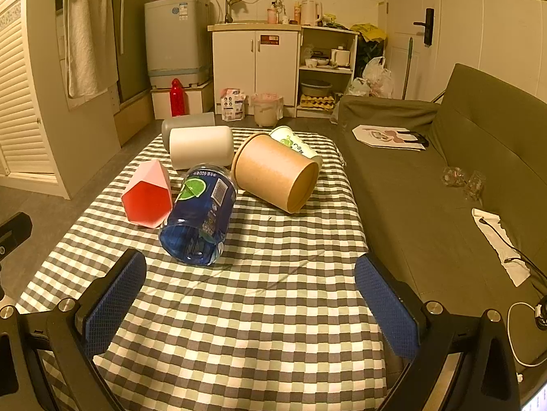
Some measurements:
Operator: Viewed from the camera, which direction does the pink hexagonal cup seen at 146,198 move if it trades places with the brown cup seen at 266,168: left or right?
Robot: Right.
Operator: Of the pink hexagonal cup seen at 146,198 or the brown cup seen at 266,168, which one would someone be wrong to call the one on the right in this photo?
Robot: The pink hexagonal cup.
